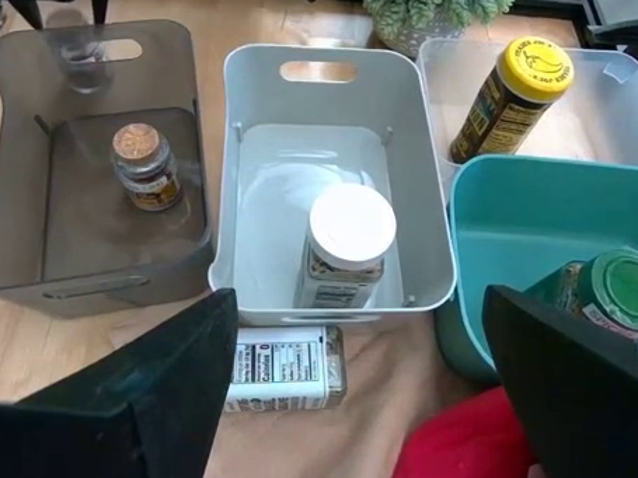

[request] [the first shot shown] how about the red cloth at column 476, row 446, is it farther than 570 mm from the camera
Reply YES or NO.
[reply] NO
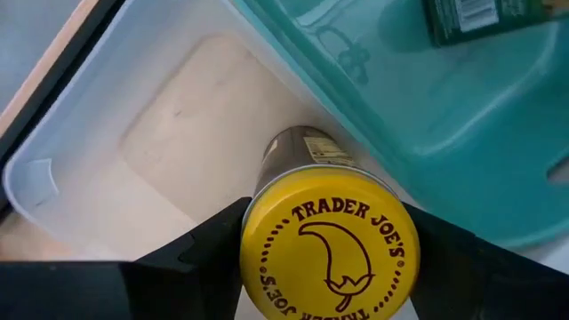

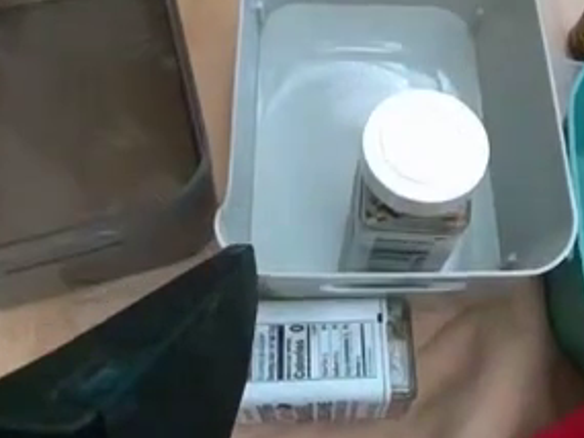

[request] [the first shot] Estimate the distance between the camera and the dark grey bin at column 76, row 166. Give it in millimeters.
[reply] 362
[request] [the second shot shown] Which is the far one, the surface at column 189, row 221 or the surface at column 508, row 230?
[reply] surface at column 189, row 221
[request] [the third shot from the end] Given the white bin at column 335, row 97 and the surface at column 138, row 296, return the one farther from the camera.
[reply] white bin at column 335, row 97
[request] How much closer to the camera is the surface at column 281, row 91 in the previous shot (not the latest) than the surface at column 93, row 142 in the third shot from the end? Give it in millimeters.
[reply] 197
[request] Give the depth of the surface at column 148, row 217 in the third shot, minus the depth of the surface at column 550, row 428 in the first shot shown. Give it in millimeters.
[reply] 186
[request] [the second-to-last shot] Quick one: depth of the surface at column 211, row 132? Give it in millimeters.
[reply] 183
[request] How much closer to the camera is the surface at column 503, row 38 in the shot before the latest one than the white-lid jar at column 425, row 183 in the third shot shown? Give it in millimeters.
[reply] 58
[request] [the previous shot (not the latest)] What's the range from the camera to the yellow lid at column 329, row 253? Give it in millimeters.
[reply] 74
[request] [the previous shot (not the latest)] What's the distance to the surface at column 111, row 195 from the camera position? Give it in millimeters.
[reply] 194
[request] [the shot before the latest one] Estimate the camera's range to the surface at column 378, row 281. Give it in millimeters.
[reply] 75
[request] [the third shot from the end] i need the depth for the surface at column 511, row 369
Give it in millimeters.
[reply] 94
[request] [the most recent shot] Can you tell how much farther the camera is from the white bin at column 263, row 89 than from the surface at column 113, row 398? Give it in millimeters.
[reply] 299
